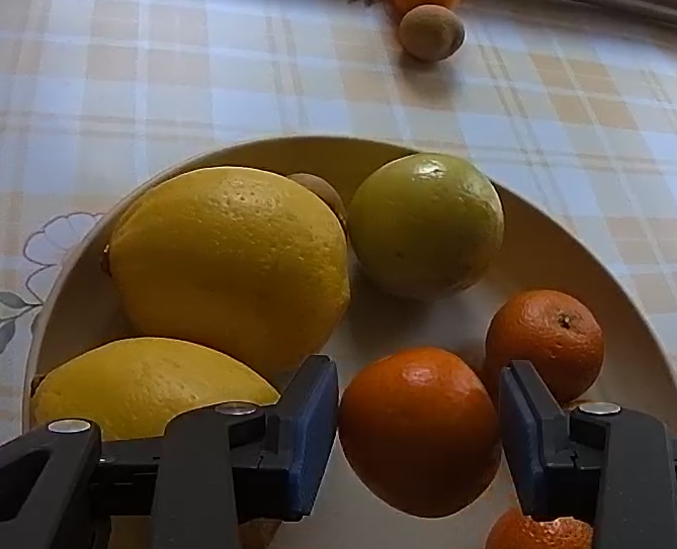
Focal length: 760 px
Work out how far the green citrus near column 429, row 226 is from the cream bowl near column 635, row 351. 3.4 inches
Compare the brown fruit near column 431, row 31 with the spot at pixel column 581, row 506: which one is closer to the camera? the spot at pixel column 581, row 506
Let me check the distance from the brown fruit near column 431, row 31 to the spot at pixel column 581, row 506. 10.0 inches
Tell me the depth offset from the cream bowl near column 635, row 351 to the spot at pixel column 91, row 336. -1.8 inches
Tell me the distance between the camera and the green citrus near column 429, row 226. 8.6 inches
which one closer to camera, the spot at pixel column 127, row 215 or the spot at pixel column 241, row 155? the spot at pixel column 127, row 215
